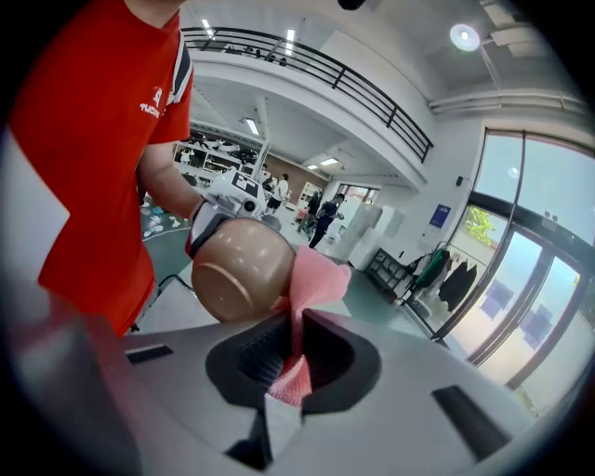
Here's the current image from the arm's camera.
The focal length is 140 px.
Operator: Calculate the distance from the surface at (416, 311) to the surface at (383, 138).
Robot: It's about 328.6cm.
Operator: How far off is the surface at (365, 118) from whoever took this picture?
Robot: 178.1cm or so.
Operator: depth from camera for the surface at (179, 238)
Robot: Roughly 151.7cm.
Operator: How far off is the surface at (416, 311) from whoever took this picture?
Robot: Looks like 203.1cm.
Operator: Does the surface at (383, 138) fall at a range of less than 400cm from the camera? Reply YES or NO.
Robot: YES
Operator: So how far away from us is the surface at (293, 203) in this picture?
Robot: It's 617.9cm away.
